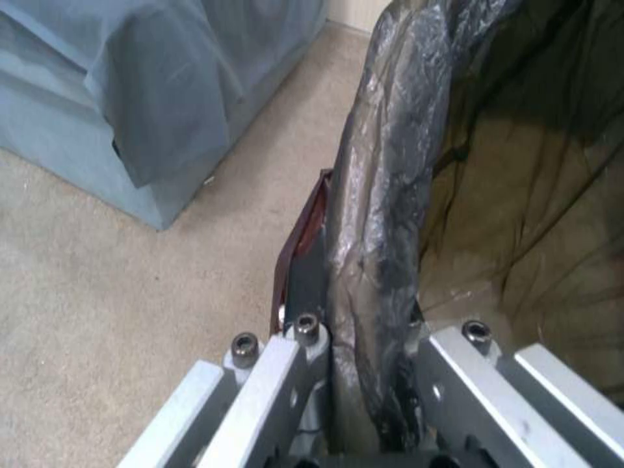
The range from the camera to the surface at column 32, row 80 is thirty-eight centimetres.
The estimated depth of the surface at column 327, row 142 from the camera is sixty-nine centimetres.
The surface at column 275, row 64 has a depth from the camera of fifty-seven centimetres.
The straight-line distance between the surface at column 54, row 154 and the surface at column 63, row 259 is thirteen centimetres.
Seen from the camera, the surface at column 54, row 154 lies at a depth of forty-nine centimetres.
In the real scene, the surface at column 89, row 119 and the surface at column 32, row 80 are separated by six centimetres, point to point.
Between the surface at column 63, row 259 and the surface at column 216, row 71, the one closer to the camera is the surface at column 216, row 71.
